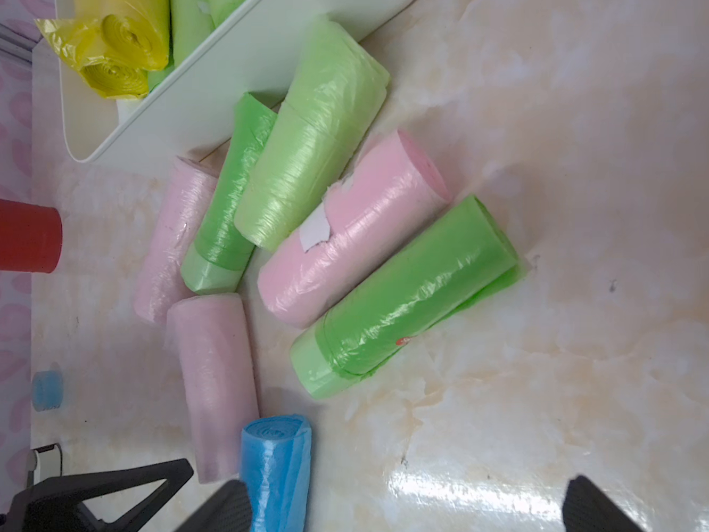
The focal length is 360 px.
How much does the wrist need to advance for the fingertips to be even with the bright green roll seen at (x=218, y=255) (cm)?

Around 20.3cm forward.

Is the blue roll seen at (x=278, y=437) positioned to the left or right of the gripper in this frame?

Left, as far as I can tell.

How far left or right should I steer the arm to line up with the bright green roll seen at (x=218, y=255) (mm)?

Maybe 146mm left.

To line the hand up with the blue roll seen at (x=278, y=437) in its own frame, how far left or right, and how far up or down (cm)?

It's 8.6cm left and 10.6cm down in the gripper's frame.

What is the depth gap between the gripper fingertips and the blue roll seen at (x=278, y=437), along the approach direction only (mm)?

I'd say 119mm.

